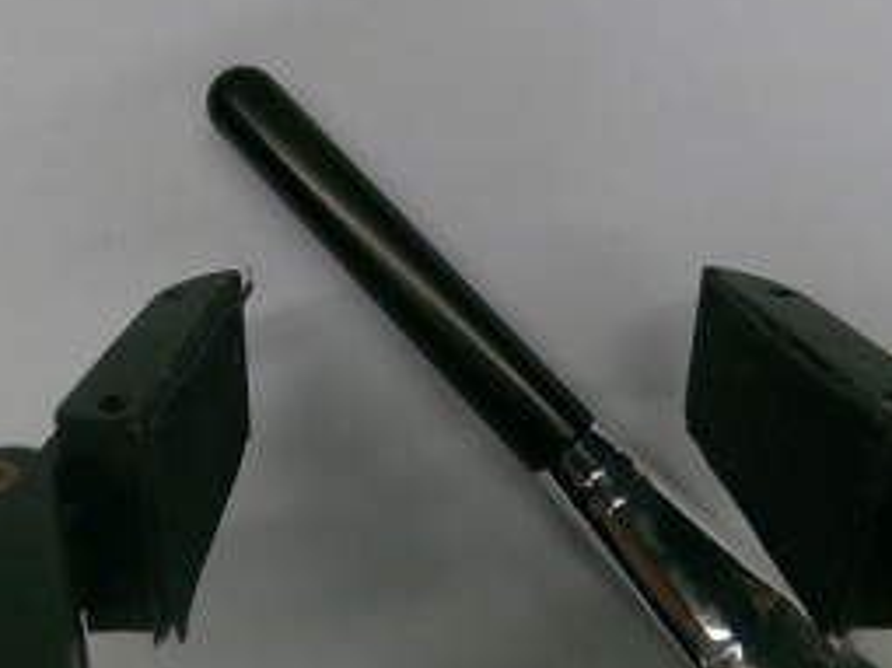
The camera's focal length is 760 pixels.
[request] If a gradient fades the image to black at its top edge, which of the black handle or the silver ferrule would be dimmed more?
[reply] The black handle.
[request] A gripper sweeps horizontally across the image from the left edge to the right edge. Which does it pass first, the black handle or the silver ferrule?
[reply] The black handle.
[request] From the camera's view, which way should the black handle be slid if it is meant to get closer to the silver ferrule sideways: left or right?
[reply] Right.
